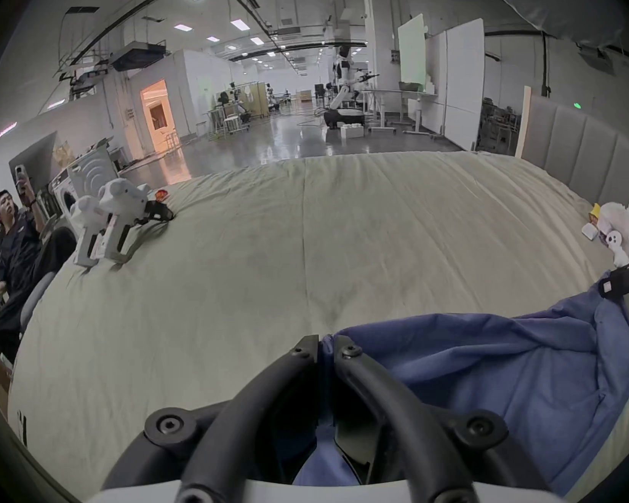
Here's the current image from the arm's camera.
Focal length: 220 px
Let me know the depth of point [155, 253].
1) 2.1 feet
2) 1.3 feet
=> 2)
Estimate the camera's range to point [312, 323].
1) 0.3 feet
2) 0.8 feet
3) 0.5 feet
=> 2)
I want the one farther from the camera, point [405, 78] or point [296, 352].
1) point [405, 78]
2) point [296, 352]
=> 1)
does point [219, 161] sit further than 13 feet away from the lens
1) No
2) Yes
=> 1)
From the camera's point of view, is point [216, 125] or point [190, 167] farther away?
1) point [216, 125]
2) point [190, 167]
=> 1)
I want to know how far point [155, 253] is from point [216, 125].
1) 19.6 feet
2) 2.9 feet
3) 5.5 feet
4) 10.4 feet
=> 1)
